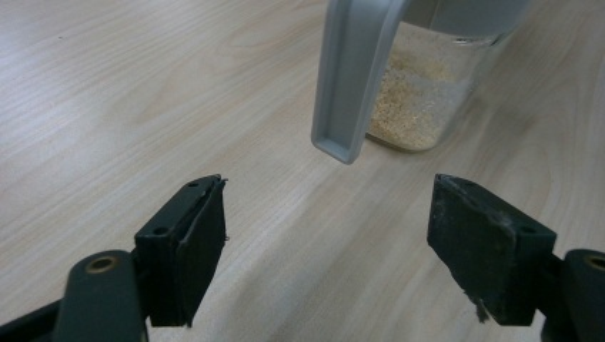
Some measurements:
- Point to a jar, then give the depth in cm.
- x=421, y=100, 13.7 centimeters
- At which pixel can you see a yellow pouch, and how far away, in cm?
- The camera can't see the yellow pouch from here.
